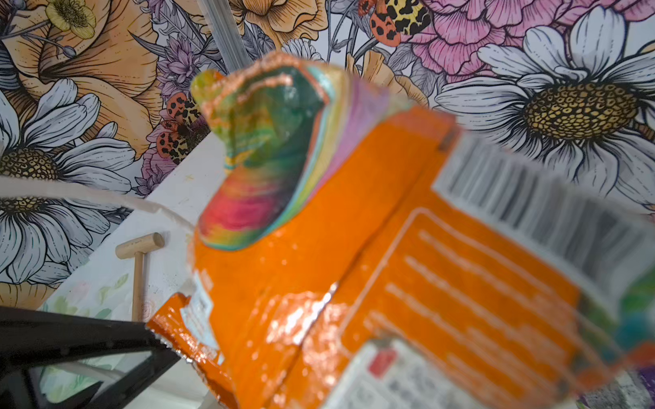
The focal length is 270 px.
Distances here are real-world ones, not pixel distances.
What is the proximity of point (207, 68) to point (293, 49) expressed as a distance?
0.21 metres

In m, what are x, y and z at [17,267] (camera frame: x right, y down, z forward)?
(-0.545, 0.103, 0.457)

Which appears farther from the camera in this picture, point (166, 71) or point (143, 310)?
point (166, 71)

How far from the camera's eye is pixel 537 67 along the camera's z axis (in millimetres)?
344

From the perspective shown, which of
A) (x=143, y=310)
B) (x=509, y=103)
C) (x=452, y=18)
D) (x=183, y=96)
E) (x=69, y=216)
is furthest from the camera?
(x=183, y=96)

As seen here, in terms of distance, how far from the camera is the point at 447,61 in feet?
1.31

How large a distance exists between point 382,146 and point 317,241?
0.076 ft

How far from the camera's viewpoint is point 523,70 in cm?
35.5

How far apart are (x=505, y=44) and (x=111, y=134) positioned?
642mm

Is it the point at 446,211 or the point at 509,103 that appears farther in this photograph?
the point at 509,103

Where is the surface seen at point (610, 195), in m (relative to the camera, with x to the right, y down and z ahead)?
(0.398, -0.011, 0.391)

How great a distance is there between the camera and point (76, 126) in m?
0.47

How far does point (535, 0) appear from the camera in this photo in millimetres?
308

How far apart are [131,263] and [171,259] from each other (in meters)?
0.08

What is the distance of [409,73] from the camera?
0.45 m

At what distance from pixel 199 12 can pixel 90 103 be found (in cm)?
26.7

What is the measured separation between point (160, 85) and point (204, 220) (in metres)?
0.62

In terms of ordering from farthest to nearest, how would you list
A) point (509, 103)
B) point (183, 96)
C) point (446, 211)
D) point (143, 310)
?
point (183, 96)
point (143, 310)
point (509, 103)
point (446, 211)

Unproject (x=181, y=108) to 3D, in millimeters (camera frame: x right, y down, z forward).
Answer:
(-321, -193, 610)

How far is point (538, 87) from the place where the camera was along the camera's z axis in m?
0.36

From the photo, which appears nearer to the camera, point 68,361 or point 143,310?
point 68,361

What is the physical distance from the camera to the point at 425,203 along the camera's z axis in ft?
0.18

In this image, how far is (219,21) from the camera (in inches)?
23.65
